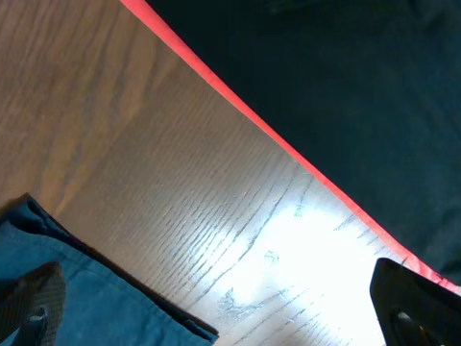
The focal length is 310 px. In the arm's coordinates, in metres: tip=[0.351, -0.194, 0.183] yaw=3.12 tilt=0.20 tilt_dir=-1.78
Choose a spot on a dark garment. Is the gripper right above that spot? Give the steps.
Dark garment: pixel (381, 80)
Where the gripper would land: (208, 161)
Gap right in the picture: about 0.146 m
Gap up in the picture: about 0.072 m
Picture right, in the arm's axes = (cos(yaw), sin(yaw)) = (cos(3.12), sin(3.12)) = (-1.000, 0.022)
Picture up, in the arm's axes = (-sin(yaw), cos(yaw)) = (-0.022, -1.000)
Move = gap right * picture right + gap up * picture up = 0.146 * (-1.000, 0.022) + 0.072 * (-0.022, -1.000) = (-0.148, -0.069) m
Target = tip + move = (0.351, -0.194) + (-0.148, -0.069) = (0.203, -0.263) m
Length of the move = sqrt((-0.148)^2 + (-0.069)^2) = 0.163 m
Lined up (within 0.02 m)? 0.163 >= 0.02, so no
